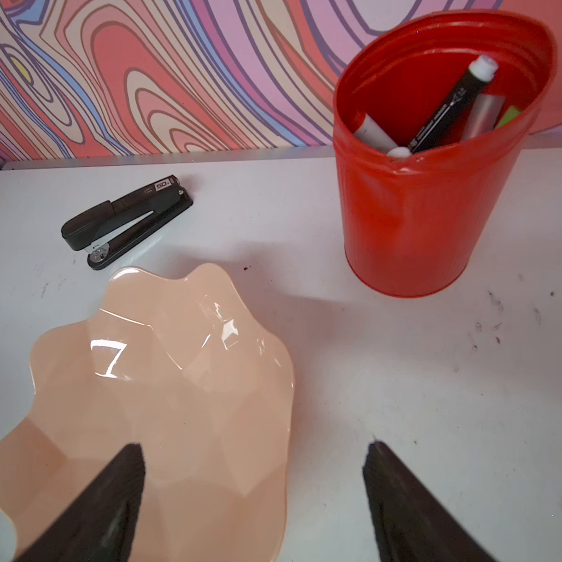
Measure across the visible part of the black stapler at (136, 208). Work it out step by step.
True size: about 14.1 cm
Edge pixels: (77, 250), (178, 180)
Apparent size = sqrt((178 - 77)^2 + (250 - 180)^2) = 123 px
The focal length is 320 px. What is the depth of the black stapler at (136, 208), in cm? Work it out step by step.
Distance = focal length * true size / apparent size = 320 * 14.1 / 123 = 36.7 cm
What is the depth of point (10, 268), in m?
0.46
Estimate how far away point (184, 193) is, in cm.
40.2
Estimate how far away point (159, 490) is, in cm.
25.9
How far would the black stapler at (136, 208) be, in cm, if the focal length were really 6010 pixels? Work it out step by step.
Distance = focal length * true size / apparent size = 6010 * 14.1 / 123 = 689.0 cm
